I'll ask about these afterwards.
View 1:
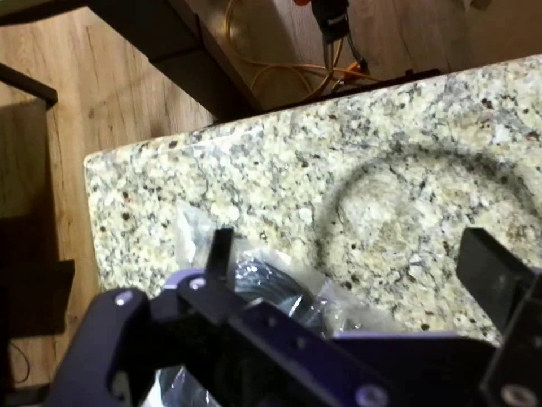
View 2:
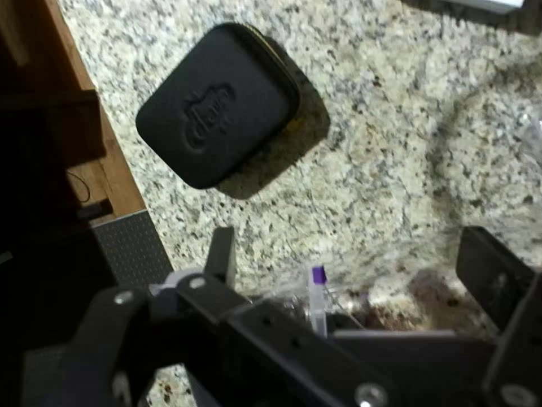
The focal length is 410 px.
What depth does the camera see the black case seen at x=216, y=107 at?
39.7 cm
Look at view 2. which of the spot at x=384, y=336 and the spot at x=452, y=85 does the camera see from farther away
The spot at x=452, y=85
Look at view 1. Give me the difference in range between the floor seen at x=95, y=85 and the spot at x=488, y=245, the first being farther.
118.7 cm
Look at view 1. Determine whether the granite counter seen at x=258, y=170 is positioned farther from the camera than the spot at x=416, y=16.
No
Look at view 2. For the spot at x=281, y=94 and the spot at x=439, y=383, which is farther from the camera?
The spot at x=281, y=94
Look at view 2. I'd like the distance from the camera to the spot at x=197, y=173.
42.1 cm
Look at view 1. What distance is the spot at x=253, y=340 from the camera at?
8.6 cm
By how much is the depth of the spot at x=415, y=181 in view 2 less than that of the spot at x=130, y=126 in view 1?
90.4 cm
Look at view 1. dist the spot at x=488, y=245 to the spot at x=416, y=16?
110.4 cm
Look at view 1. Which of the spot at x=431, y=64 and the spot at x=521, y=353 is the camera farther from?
The spot at x=431, y=64
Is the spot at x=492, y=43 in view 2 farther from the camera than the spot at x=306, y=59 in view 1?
No
